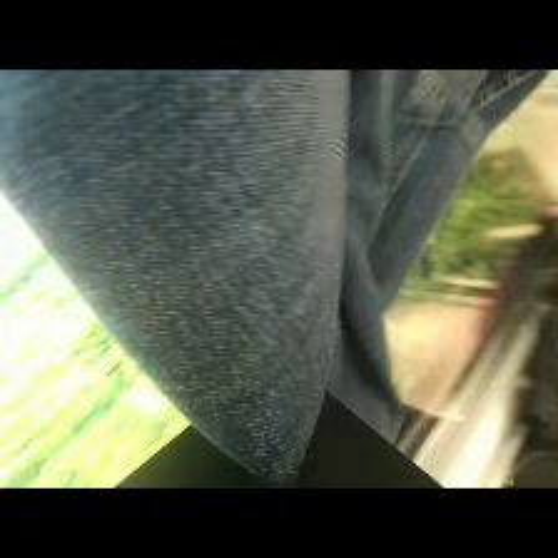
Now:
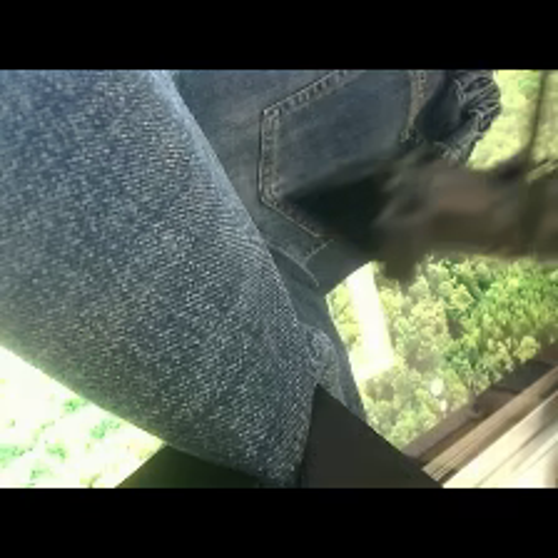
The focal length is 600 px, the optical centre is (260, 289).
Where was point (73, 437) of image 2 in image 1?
out of view
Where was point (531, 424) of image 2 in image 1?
[483, 361]
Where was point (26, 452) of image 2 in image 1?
out of view
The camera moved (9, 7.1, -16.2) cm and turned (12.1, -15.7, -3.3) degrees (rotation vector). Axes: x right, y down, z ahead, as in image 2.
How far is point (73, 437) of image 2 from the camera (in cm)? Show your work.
Same point in image 1: out of view, so can't triangulate
Estimated depth: about 40.7 cm
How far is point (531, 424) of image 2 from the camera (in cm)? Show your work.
Same point in image 1: (483, 361)
Lens distortion: small
With the camera's turn undone = (483, 361) rotated by (-12.1, 15.7, 3.3) degrees = (709, 541)
Disparity in x = 709 - 531 = 178 px
Pixels from centre = 709 - 260 = 449 px
Depth = (focal length * move right - pixels from centre * move ahead) / disparity = (600 * 9 - 449 * (-16.2)) / 178 = (5400 - (-7273.8)) / 178 = 12673.8 / 178 = 71.2 cm
